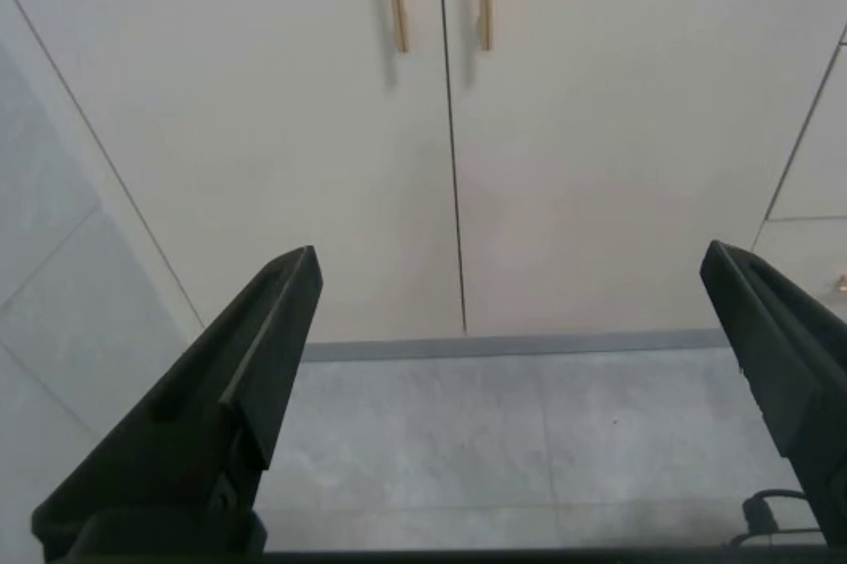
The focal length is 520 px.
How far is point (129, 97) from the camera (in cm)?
51.2
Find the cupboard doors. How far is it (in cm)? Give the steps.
Position in the image: (605, 134)
Opposite edges: (457, 162), (785, 162)
Apparent size = 785 − 457 = 328 px
Real size ≈ 37.7 cm
Distance from the camera = focal length × real size / apparent size = 520 × 37.7 / 328 = 59.8 cm
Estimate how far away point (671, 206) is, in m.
0.63
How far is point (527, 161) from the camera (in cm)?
58.2
